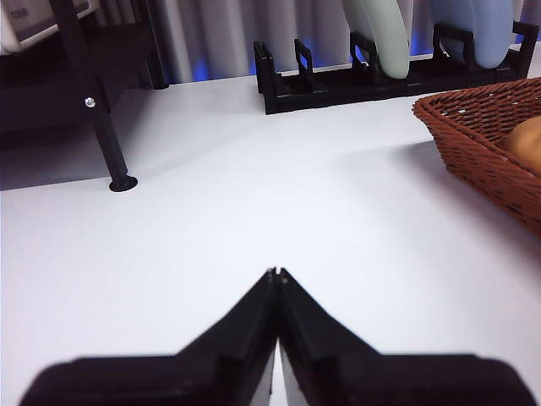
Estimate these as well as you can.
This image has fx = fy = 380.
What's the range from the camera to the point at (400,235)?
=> 0.310 meters.
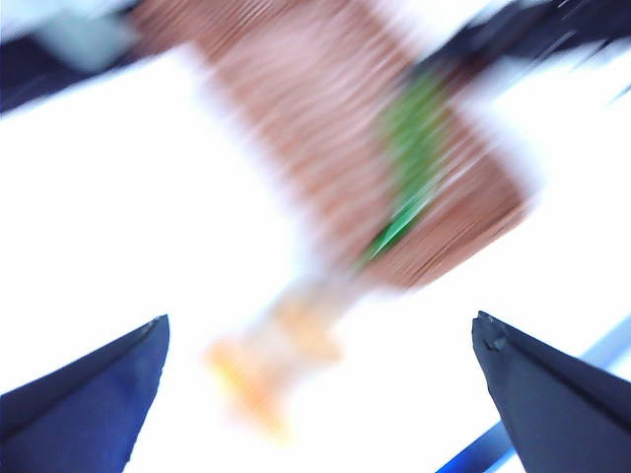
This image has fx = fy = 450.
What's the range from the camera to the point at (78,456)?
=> 0.065 meters.
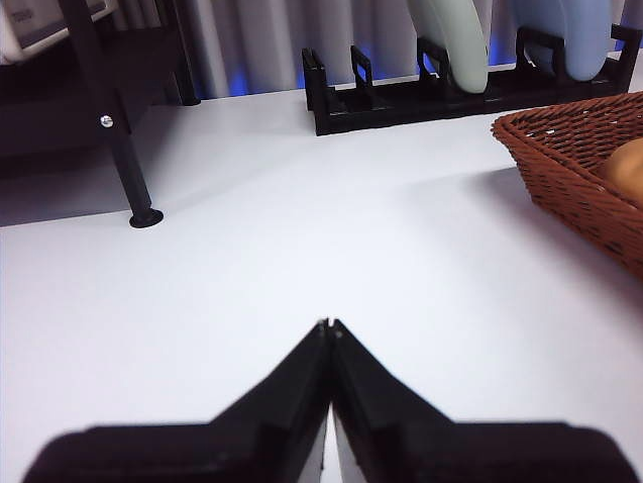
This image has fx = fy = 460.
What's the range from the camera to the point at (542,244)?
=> 0.336 meters.
